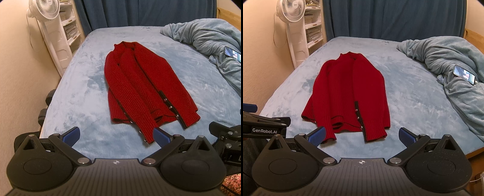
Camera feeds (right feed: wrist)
* **the point at <410, 96> or the point at <433, 31> in front:** The point at <410, 96>.
* **depth reading for the crumpled grey-blue blanket @ <454, 63>:** 48.9 cm.
* **larger camera distance the point at <288, 81> or the point at <396, 23>:** The point at <396, 23>.
* **dist the crumpled grey-blue blanket @ <454, 63> to the point at <410, 96>:** 38.6 cm.
* **shallower of the point at <330, 55> and the point at <400, 39>:** The point at <330, 55>.
* **the point at <349, 133> distance to camera:** 36.2 cm.
* **distance between the point at <433, 31> and the point at <400, 39>:** 54.2 cm.
